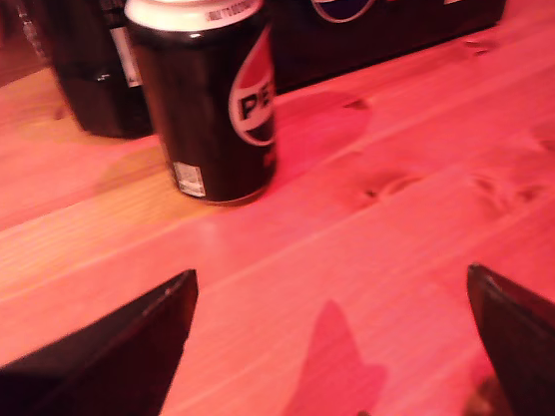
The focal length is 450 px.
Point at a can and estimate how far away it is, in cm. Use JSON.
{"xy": [199, 21], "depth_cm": 18.5}
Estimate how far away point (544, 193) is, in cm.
26.4
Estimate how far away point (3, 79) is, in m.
0.358
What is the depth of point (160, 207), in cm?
25.5
